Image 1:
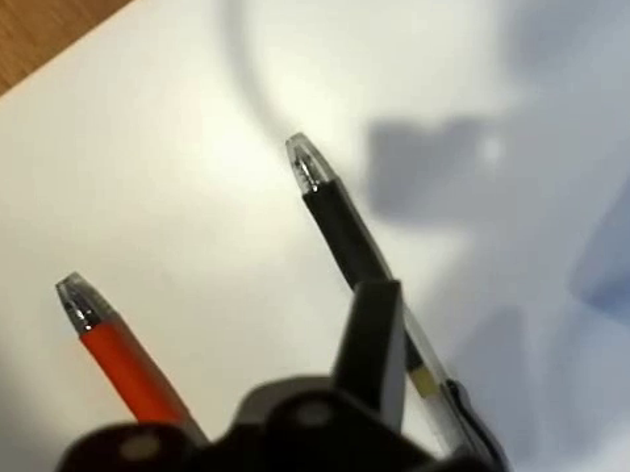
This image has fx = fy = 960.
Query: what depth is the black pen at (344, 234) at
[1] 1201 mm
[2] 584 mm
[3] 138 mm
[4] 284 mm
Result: 4
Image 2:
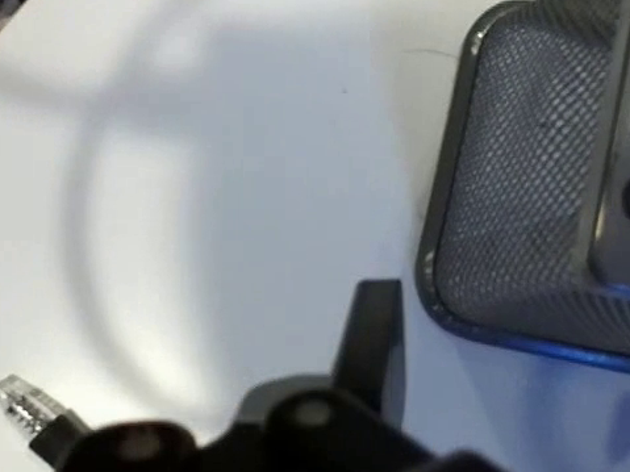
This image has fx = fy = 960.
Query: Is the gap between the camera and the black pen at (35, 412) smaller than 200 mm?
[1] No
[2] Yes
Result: 1
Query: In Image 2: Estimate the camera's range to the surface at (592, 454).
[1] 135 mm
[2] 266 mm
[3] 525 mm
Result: 2
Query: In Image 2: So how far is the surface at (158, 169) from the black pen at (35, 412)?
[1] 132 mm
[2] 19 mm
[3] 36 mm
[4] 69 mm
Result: 4
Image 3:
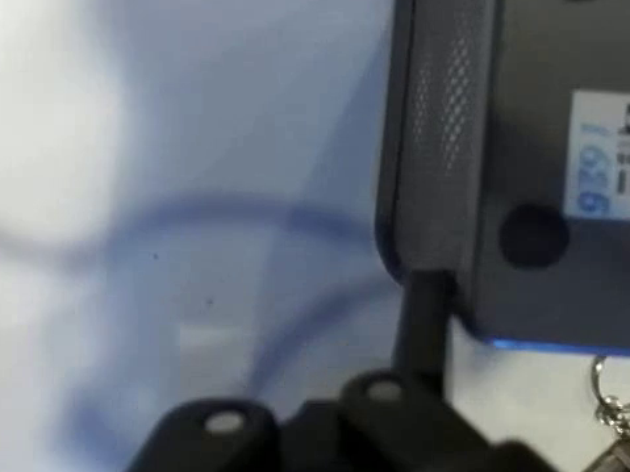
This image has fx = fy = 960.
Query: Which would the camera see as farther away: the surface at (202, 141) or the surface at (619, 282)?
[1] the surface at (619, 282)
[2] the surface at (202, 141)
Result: 2
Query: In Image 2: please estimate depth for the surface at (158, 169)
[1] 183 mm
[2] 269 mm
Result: 2
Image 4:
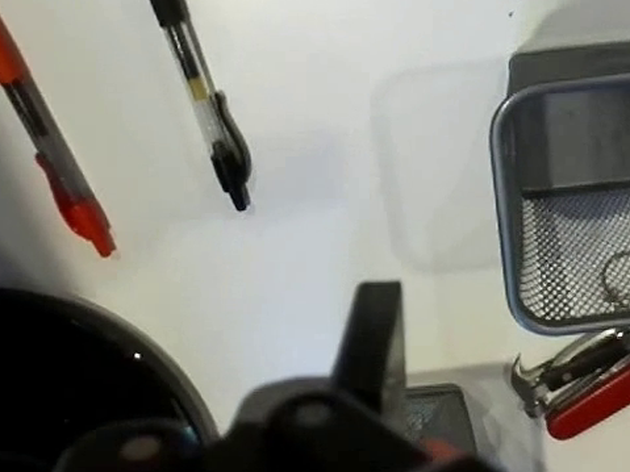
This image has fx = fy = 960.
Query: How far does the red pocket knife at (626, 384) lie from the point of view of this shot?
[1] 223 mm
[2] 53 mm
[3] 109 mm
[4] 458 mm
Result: 4
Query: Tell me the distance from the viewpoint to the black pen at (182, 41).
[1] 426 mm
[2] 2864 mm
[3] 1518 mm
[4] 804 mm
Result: 1
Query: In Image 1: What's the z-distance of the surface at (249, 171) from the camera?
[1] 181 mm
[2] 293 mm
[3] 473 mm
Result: 2
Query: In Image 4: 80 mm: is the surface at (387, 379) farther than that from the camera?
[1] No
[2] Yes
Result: 2
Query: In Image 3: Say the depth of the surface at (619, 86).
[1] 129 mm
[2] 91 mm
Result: 1
